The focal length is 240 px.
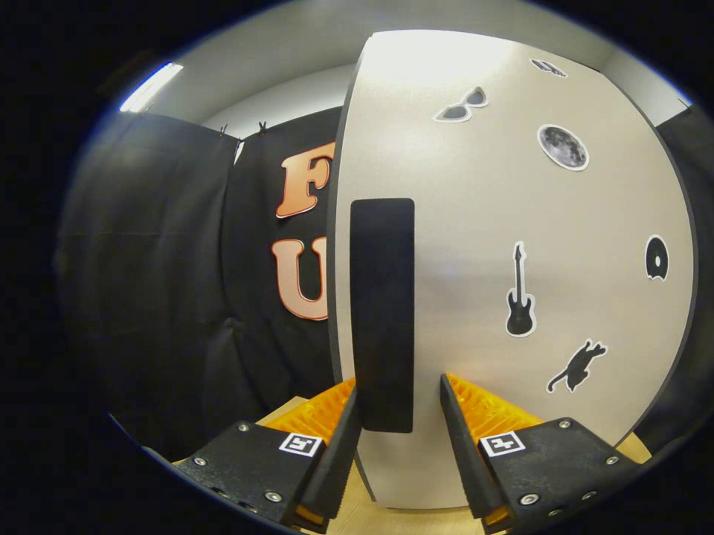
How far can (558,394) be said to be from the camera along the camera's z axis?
10.6cm

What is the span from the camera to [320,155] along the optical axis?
2.873ft

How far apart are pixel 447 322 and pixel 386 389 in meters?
0.058

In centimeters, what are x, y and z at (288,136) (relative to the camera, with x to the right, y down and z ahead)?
(-36.3, -72.0, 99.0)

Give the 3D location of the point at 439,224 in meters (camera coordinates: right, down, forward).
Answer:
(0.048, -0.030, 0.137)

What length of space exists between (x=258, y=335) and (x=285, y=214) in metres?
0.573

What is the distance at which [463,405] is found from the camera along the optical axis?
0.095 m

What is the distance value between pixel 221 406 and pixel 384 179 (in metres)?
1.116

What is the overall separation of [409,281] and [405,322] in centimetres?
2.4

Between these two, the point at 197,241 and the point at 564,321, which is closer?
the point at 564,321

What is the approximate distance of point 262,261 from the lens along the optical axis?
3.132 feet

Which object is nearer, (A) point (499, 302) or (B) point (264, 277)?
(A) point (499, 302)

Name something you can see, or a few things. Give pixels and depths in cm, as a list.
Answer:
- black handle (382, 312): 12.1 cm
- shoe cabinet door (518, 224): 12.3 cm

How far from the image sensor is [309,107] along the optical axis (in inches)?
40.10

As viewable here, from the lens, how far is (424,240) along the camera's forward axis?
0.457 ft

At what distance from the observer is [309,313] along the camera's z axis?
0.847 m

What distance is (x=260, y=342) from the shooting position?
934 mm
